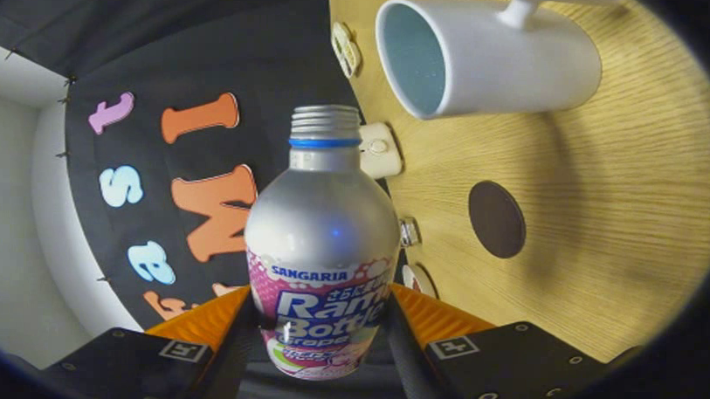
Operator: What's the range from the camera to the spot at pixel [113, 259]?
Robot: The camera is 83.8 centimeters from the spot at pixel [113, 259].
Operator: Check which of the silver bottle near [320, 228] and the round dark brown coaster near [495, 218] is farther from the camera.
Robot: The round dark brown coaster, I'd say.
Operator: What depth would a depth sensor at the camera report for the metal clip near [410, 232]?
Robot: 60.6 centimeters.
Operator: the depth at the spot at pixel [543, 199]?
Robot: I'd say 19.4 centimeters.
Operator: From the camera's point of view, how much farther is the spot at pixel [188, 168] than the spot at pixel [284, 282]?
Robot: Looks like 73.4 centimeters.
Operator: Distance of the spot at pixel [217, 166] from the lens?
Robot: It's 84.6 centimeters away.
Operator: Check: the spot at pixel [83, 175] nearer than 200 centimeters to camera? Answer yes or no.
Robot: yes
